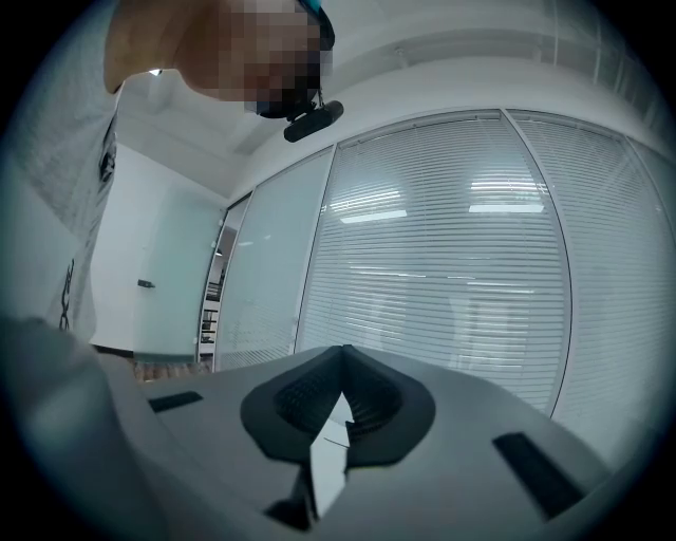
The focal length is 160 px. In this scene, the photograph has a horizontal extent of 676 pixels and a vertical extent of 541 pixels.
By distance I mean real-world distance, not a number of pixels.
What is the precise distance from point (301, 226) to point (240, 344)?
96.1 centimetres

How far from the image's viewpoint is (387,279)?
598mm

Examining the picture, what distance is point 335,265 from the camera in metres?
0.735

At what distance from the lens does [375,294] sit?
608 millimetres

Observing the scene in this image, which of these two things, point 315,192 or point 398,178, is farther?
point 315,192

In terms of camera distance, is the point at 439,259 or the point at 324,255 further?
the point at 324,255

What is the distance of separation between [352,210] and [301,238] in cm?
32.6

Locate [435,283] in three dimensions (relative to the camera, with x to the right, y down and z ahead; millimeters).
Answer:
(330, 54, 502)

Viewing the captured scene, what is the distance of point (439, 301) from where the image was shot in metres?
0.481

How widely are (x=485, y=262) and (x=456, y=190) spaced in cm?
30.8

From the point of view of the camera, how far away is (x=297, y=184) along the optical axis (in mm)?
1066

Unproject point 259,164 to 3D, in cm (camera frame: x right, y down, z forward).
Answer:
(-102.4, -131.9, 169.4)

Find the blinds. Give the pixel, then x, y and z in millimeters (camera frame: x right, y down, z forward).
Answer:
(453, 264), at (391, -12, 482)

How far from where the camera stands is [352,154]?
2.870ft

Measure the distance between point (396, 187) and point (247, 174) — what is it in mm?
2127

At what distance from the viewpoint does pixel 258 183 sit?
1.477m

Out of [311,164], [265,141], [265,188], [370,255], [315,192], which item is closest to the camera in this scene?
[370,255]

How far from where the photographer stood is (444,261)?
502 mm
